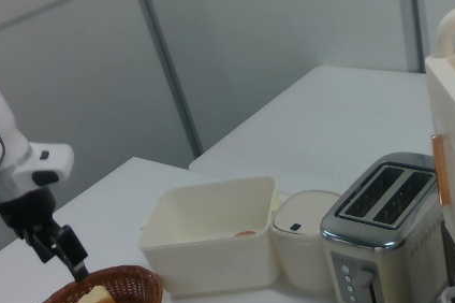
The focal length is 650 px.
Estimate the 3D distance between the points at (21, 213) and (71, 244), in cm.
7.9
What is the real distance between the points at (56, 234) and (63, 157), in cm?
11.1
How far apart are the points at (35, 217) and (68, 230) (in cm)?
4.7
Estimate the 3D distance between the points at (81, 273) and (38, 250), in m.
0.10
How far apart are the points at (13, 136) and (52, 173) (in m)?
0.07
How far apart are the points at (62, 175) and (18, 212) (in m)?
0.09
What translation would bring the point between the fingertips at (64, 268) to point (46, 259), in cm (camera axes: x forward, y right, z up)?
2.1, -3.6, 1.1
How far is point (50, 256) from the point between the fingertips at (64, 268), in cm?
4.4
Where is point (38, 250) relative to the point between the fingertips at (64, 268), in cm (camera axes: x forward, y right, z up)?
0.5, -4.4, 2.6
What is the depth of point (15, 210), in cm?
89.8
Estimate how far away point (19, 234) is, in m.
1.01
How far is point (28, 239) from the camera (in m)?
0.98
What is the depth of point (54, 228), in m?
0.93
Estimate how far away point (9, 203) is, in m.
0.90
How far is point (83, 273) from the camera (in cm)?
98.0
